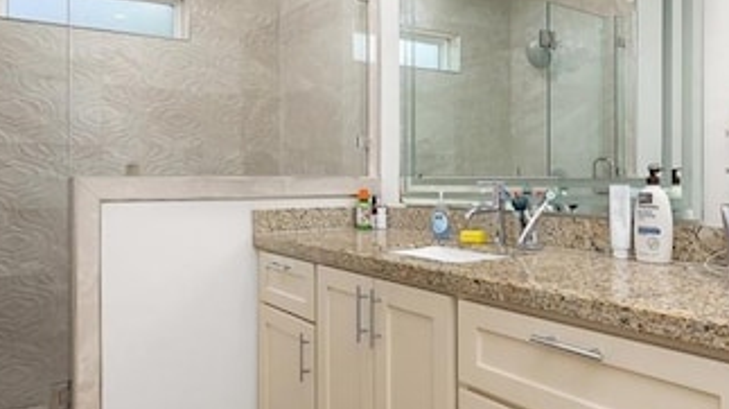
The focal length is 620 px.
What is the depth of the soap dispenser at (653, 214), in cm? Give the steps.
Opposite edges: (653, 166), (653, 263)
True size ≈ 24.1 cm
Apparent size = 263 - 166 = 97 px
Depth = focal length * true size / apparent size = 620 * 24.1 / 97 = 154.0 cm
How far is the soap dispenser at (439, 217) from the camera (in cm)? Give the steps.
Opposite edges: (438, 193), (445, 242)
True size ≈ 17.9 cm
Apparent size = sqrt((445 - 438)^2 + (242 - 193)^2) = 49 px
Depth = focal length * true size / apparent size = 620 * 17.9 / 49 = 226.5 cm
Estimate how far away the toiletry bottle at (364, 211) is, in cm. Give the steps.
Opposite edges: (363, 187), (363, 230)
True size ≈ 17.2 cm
Apparent size = 230 - 187 = 43 px
Depth = focal length * true size / apparent size = 620 * 17.2 / 43 = 248.0 cm
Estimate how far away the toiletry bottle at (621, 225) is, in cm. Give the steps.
Opposite edges: (621, 183), (620, 258)
True size ≈ 19.8 cm
Apparent size = sqrt((621 - 620)^2 + (258 - 183)^2) = 75 px
Depth = focal length * true size / apparent size = 620 * 19.8 / 75 = 163.7 cm
